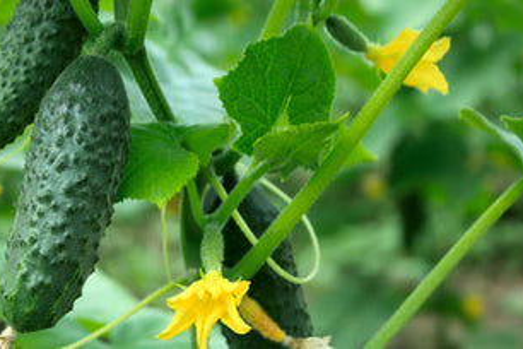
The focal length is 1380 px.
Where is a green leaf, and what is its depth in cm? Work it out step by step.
Location: (279, 84)
Edges: (235, 118), (323, 48)
Apparent size = √((323 − 235)² + (118 − 48)²) = 112 px
True size ≈ 4.4 cm
Distance = focal length × true size ÷ apparent size = 1380 × 4.4 ÷ 112 = 54.2 cm
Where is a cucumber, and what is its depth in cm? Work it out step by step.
Location: (64, 194)
Edges: (26, 331), (101, 60)
Apparent size = √((101 − 26)² + (331 − 60)²) = 281 px
True size ≈ 10.4 cm
Distance = focal length × true size ÷ apparent size = 1380 × 10.4 ÷ 281 = 51.1 cm
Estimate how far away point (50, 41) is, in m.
0.55
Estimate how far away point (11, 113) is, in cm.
54.2
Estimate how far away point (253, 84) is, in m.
0.53
